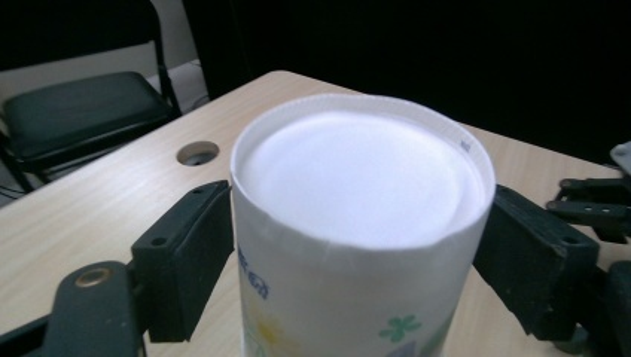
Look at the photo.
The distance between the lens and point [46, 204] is 0.318 meters.
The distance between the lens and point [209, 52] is 1.358 meters.
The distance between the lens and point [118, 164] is 0.365 meters.
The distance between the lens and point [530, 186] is 0.342 meters.
